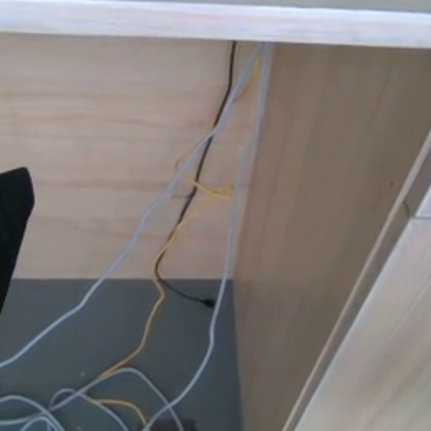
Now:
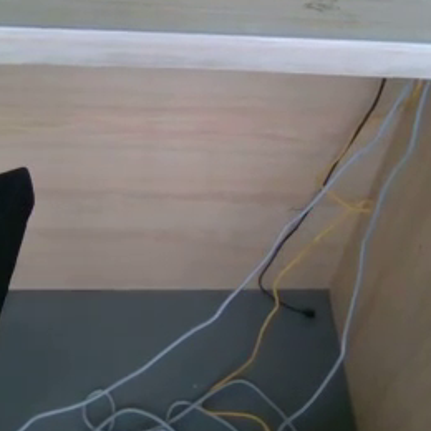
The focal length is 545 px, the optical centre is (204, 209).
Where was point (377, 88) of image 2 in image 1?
[227, 72]
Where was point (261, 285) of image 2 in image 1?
[155, 275]
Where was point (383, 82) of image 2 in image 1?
[233, 64]
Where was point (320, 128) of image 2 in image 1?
[184, 114]
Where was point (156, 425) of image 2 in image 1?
[36, 412]
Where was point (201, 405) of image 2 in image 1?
[85, 392]
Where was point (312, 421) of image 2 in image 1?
[196, 411]
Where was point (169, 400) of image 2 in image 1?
[55, 387]
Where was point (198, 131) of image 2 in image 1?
[61, 117]
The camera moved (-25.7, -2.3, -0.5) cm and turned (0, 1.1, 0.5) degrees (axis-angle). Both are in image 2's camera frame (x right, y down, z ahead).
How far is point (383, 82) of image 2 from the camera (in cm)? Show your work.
Match in image 1: (233, 64)
Lens distortion: small
Without the rotation = (233, 64) rotated by (0, -1.1, -0.5) degrees = (221, 64)
Shift in x = 221 - 383 = -162 px
Pixels from centre = 221 - 204 = 17 px
Depth = (focal length * move right - pixels from centre * move ahead) / shift = (545 * (-25.7) - 17 * (-0.5)) / (-162) = (-14006.5 - (-8.5)) / (-162) = -13998 / (-162) = 86.4 cm
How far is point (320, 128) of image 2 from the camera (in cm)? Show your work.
Match in image 1: (184, 114)
Lens distortion: small
Without the rotation = (184, 114) rotated by (0, -1.1, -0.5) degrees = (173, 114)
Shift in x = 173 - 320 = -147 px
Pixels from centre = 173 - 204 = -31 px
Depth = (focal length * move right - pixels from centre * move ahead) / shift = (545 * (-25.7) - (-31) * (-0.5)) / (-147) = (-14006.5 - 15.5) / (-147) = -14022 / (-147) = 95.4 cm
